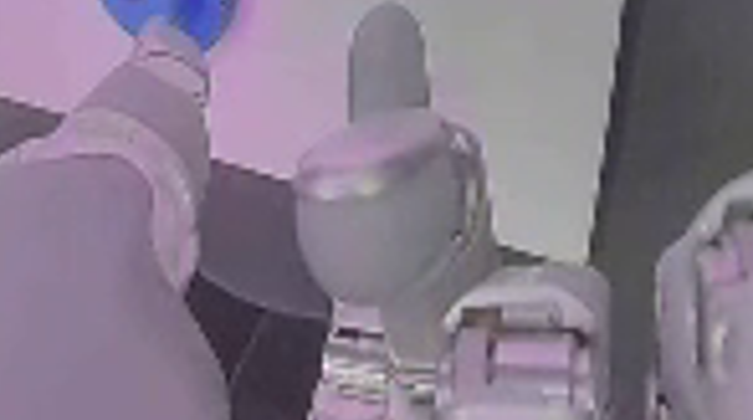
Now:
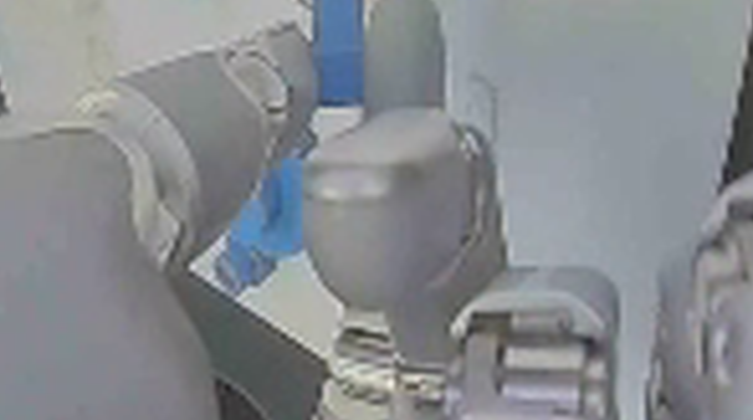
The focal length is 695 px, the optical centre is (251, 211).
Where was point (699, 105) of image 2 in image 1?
out of view
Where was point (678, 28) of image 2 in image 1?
out of view
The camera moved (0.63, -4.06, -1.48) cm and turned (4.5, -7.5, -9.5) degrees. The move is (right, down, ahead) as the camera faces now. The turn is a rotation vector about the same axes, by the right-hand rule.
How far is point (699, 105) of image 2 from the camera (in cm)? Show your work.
Same point in image 1: out of view, so can't triangulate
Estimated depth ≈ 12.6 cm
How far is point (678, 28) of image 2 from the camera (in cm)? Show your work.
Same point in image 1: out of view, so can't triangulate
Estimated depth ≈ 12.3 cm
